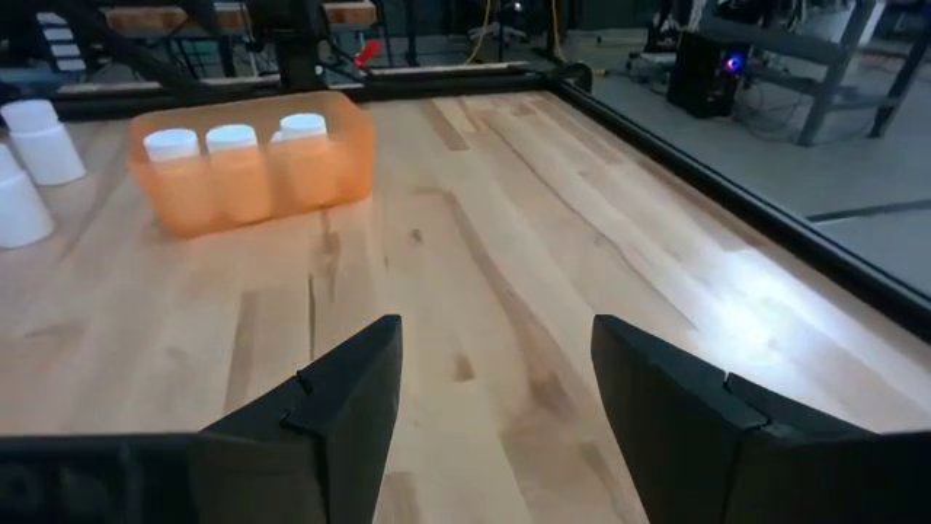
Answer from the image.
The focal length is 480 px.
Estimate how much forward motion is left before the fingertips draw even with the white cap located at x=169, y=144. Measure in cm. 26
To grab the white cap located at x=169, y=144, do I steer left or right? left
